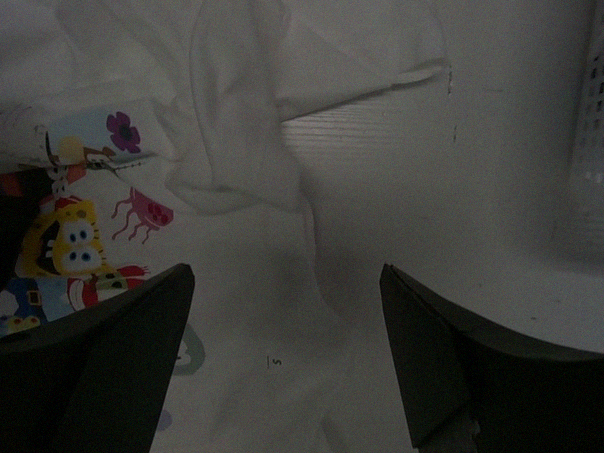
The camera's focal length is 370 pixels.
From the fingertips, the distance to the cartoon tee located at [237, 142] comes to 13.2 cm.
